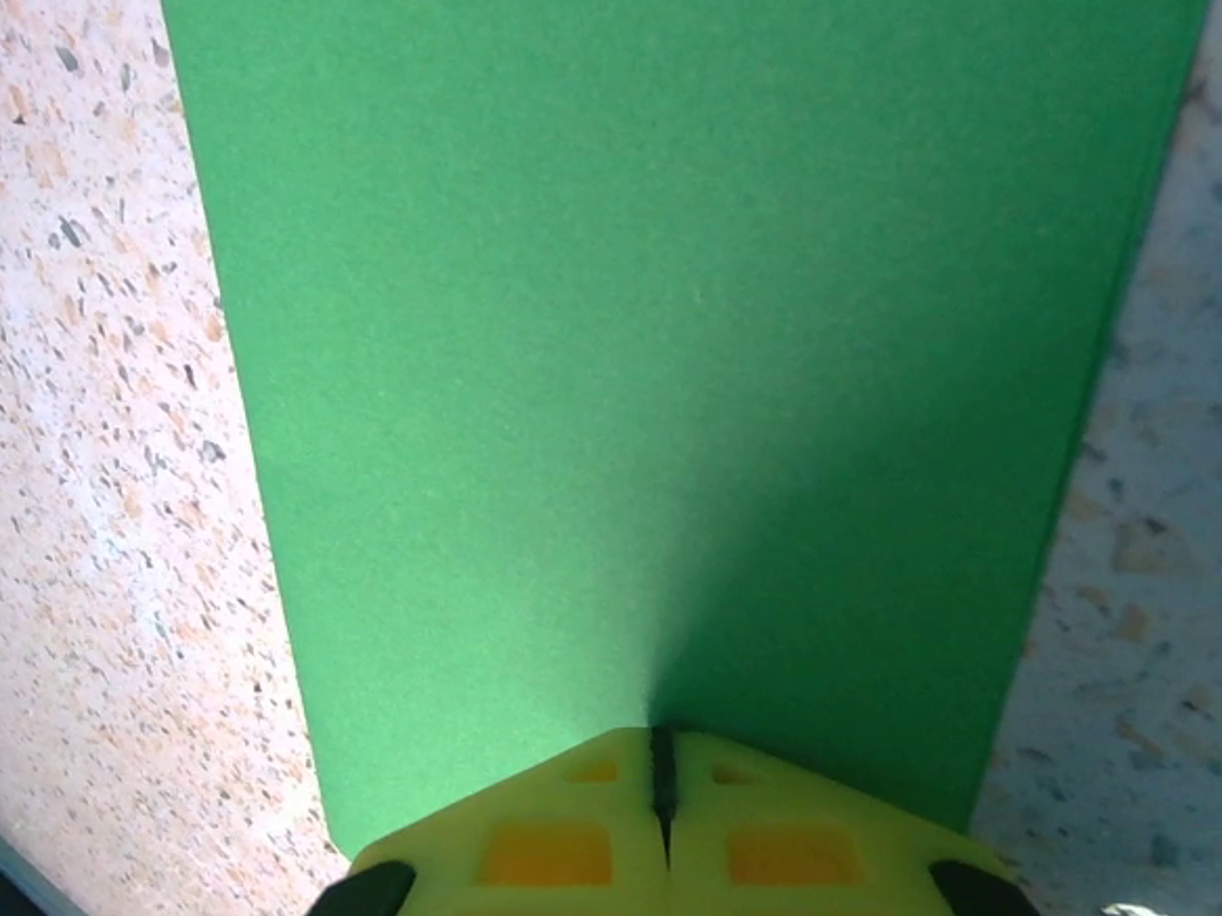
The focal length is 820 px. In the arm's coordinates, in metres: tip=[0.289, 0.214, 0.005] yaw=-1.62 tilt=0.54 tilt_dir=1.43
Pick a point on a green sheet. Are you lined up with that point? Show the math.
Green sheet: at (671, 290)
Where the gripper would land: (673, 769)
Offset right in the image ≈ 0.001 m
Offset up in the image ≈ 0.055 m
Image right, in the arm's axes = (cos(yaw), sin(yaw)) = (cos(-1.62), sin(-1.62)) = (-0.049, -0.999)
Image up, in the arm's axes = (-sin(yaw), cos(yaw)) = (0.999, -0.049)
Move = offset right × image right + offset up × image up = 0.001 × (-0.049, -0.999) + 0.055 × (0.999, -0.049) = (0.055, -0.004) m
Target = tip + move = (0.289, 0.214) + (0.055, -0.004) = (0.344, 0.210) m
Length of the move = √(0.055² + (-0.004)²) = 0.055 m
Lined up (within 0.02 m)? 0.055 ≥ 0.02, so no
